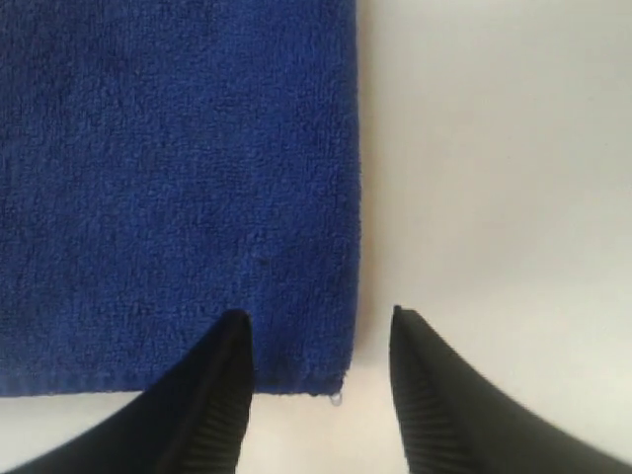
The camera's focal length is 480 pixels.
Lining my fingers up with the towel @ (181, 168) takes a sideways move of 3.7 cm to the left.
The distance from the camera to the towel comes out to 13.1 cm.
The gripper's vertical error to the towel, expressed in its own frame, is 3.8 cm up.
